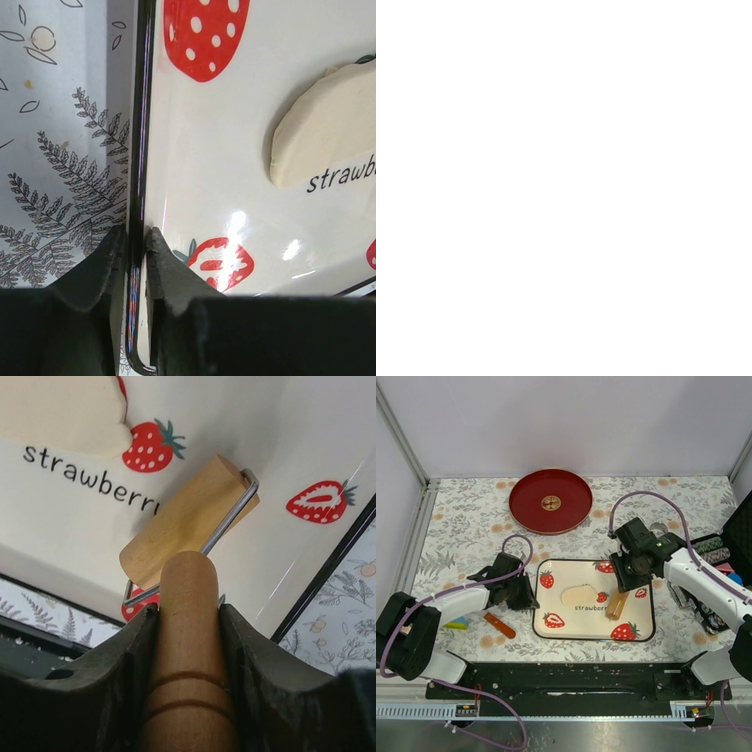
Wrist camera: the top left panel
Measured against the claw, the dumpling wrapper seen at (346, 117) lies right.
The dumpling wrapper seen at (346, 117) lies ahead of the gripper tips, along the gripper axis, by 2.5 inches.
